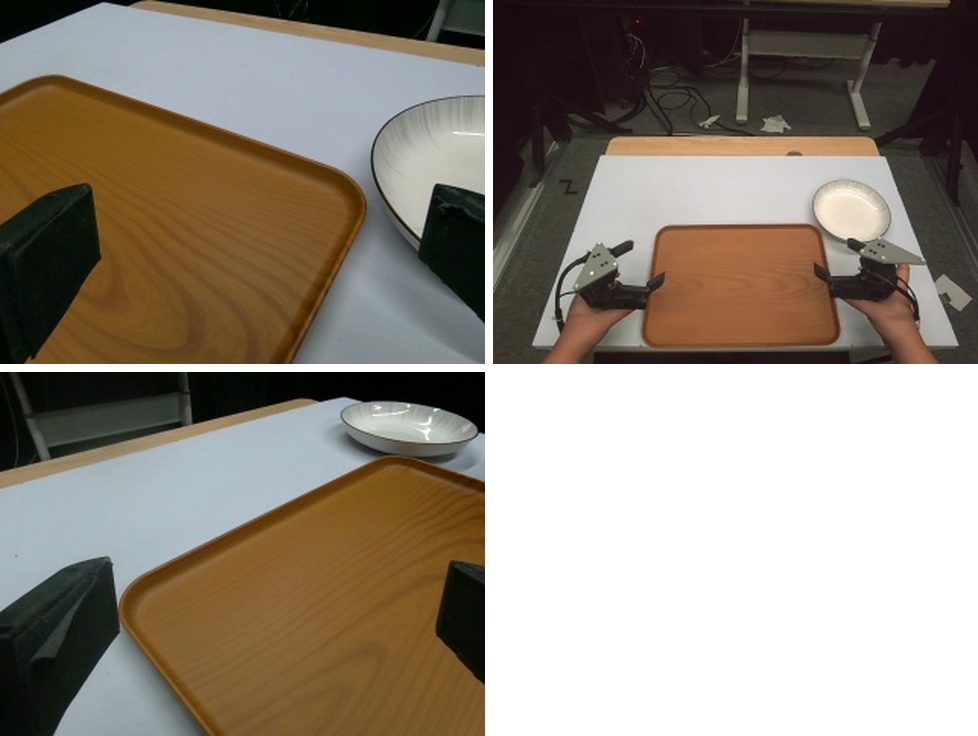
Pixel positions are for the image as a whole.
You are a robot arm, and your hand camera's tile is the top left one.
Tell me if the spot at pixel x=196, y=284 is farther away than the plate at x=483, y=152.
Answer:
Nope
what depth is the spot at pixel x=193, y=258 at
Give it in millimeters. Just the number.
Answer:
195
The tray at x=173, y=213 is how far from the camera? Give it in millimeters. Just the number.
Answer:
222
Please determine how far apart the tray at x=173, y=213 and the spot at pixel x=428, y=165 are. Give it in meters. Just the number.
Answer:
0.180
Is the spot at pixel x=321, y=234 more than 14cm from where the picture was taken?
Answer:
Yep
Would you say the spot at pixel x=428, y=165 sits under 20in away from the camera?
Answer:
Yep
